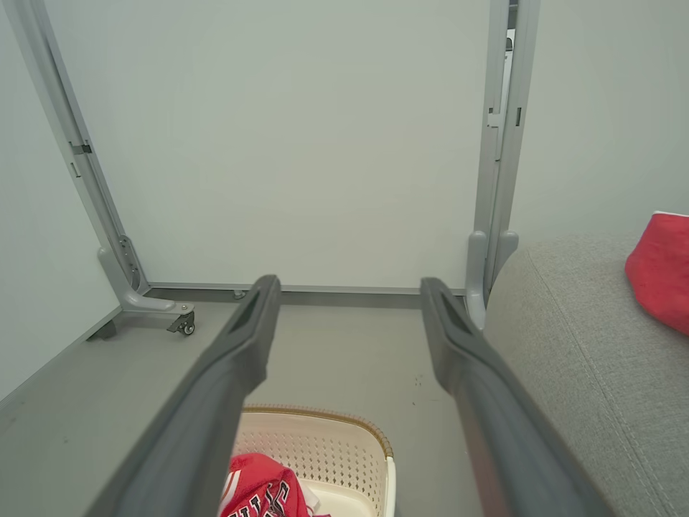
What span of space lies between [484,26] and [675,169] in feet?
1.54

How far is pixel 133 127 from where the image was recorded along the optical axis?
84.4cm

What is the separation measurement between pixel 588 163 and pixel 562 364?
1.805ft

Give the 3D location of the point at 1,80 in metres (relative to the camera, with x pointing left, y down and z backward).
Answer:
(0.676, -0.352, -0.641)

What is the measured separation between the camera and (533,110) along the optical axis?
690mm

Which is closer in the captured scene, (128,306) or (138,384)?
(138,384)

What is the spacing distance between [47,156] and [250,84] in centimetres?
47.4

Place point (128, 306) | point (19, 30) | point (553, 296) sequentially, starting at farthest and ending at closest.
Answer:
point (128, 306), point (19, 30), point (553, 296)

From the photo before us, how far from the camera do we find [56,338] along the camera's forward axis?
77.1 centimetres

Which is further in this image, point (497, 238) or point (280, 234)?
point (280, 234)

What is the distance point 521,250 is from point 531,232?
0.951ft

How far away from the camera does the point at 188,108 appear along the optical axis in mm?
802

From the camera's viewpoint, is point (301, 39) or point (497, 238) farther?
point (497, 238)

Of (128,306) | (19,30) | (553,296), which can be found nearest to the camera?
(553,296)

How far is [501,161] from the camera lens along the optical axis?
0.75 meters

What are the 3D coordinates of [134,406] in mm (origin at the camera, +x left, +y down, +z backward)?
(455, 322, -741)

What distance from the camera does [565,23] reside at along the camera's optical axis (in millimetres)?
617

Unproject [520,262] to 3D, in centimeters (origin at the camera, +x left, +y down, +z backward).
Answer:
(-26.2, 0.6, -53.0)

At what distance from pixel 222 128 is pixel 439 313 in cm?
84.4

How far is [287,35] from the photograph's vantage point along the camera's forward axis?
70.2 centimetres

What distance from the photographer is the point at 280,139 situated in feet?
2.63

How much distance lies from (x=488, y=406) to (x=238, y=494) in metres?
0.52

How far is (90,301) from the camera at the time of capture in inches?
33.75
